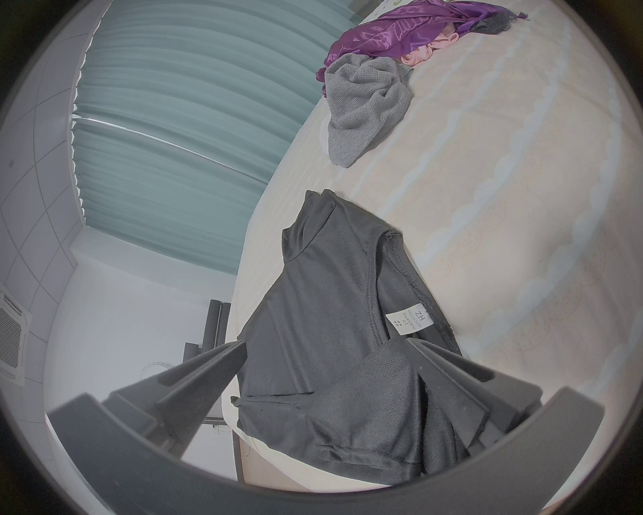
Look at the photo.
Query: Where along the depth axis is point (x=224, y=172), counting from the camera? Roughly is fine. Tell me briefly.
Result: Depth: 137 cm.
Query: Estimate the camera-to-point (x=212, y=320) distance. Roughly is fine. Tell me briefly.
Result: The camera is 194 cm from point (x=212, y=320).
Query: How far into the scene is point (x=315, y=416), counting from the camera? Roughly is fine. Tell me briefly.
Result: Around 15 cm.
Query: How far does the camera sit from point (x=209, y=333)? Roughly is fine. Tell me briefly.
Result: Maybe 182 cm.
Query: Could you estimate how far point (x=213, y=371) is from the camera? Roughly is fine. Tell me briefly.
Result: 6 cm, roughly.
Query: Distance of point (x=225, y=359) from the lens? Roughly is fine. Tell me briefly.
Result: Close to 7 cm.
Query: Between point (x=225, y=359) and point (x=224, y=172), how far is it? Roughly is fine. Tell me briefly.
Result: That's roughly 175 cm.
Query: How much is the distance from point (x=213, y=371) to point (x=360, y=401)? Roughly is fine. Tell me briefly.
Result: That's roughly 13 cm.
